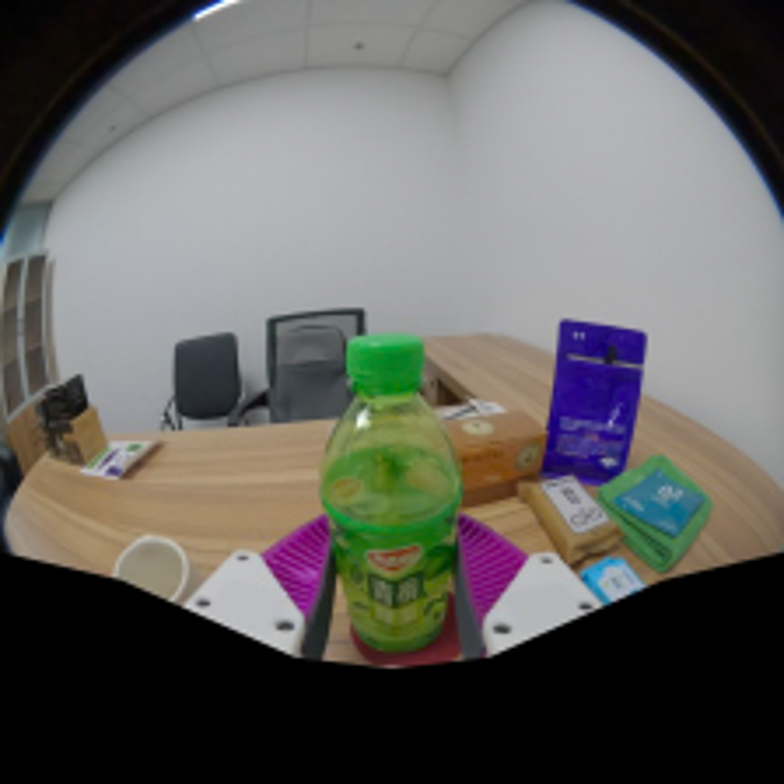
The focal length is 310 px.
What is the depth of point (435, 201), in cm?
142.2
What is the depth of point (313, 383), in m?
1.045
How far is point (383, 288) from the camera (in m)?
1.519
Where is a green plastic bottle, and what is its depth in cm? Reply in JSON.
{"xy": [393, 491], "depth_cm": 9.3}
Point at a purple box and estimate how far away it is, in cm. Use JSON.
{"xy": [596, 397], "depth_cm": 30.0}
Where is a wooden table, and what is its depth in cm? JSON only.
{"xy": [246, 474], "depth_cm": 37.2}
